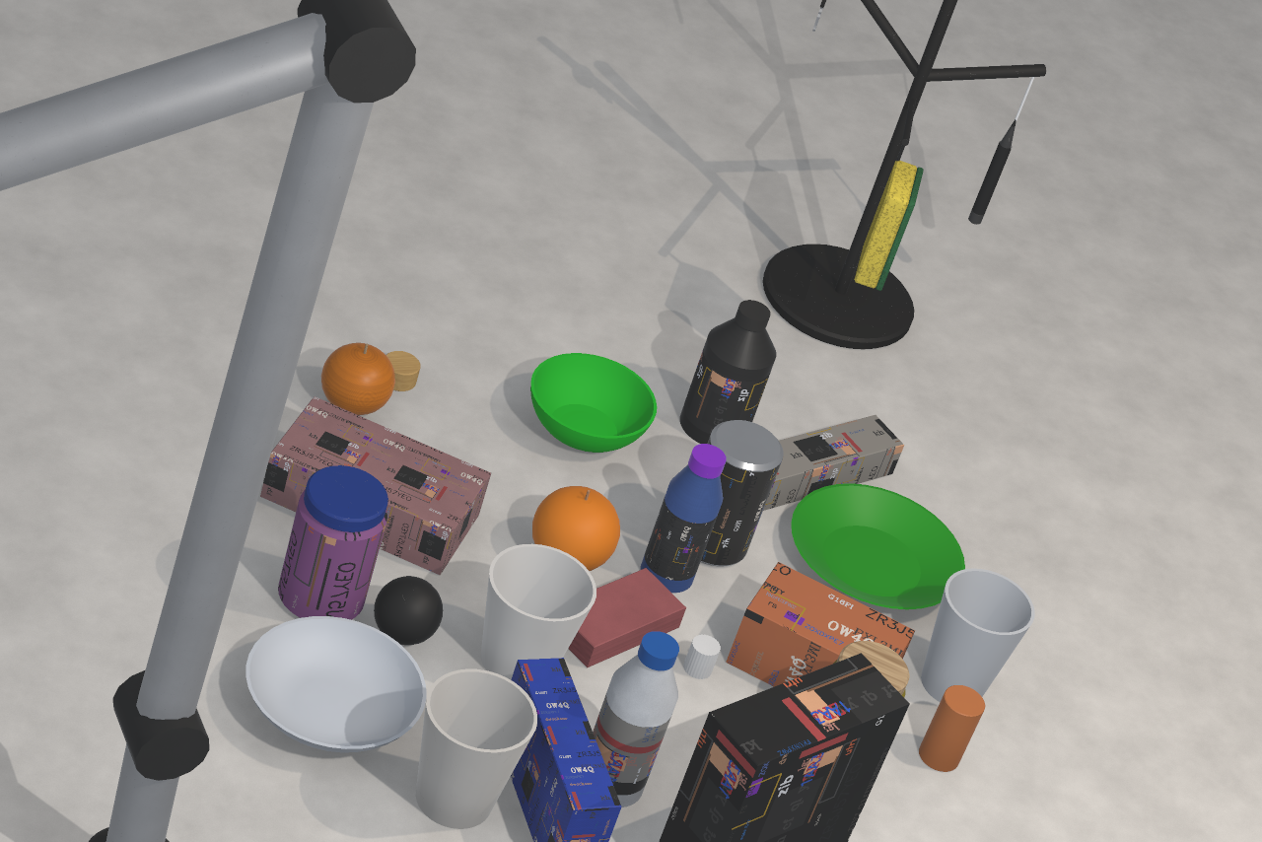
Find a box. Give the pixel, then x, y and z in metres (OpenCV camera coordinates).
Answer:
(403, 466), at (-0.195, 0.039, 2.455)

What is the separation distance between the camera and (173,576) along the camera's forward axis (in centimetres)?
189.8

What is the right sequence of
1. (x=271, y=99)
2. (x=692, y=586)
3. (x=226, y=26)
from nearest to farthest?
1. (x=271, y=99)
2. (x=692, y=586)
3. (x=226, y=26)

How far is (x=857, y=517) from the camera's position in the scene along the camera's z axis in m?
2.63

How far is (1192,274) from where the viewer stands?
3.11 meters

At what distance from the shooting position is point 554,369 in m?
2.64

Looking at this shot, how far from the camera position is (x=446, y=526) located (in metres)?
2.41

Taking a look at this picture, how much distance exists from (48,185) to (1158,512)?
43.58 inches

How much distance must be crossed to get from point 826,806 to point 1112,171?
1242 mm

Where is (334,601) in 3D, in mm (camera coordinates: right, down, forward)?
(-241, 147, 2335)

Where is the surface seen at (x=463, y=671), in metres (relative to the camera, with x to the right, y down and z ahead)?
(-0.129, 0.194, 2.211)

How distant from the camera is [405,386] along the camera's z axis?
8.564ft

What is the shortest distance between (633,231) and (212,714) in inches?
33.21

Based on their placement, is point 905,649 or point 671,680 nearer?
point 671,680

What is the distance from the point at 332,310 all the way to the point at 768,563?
0.48 m

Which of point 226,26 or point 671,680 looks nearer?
point 671,680

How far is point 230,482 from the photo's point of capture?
1829mm

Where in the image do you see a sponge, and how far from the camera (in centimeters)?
[888,225], 260.0 centimeters

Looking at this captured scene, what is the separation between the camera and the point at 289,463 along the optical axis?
242.5 centimetres
